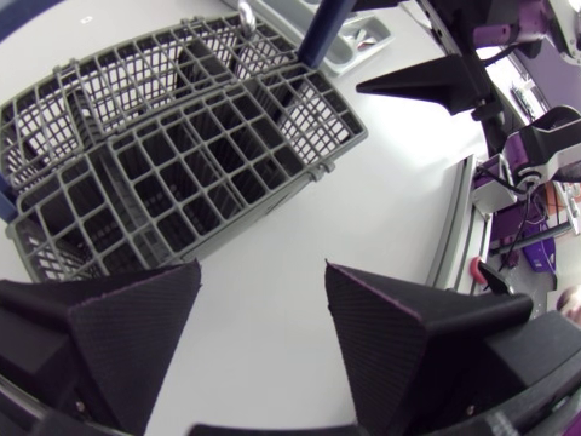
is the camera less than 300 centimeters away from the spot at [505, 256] Yep.
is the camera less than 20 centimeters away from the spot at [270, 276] Nope.
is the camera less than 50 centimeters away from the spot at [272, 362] Yep.
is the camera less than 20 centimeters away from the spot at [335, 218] Nope.
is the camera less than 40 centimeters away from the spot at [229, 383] Yep.
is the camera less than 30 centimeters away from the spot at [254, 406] Yep.
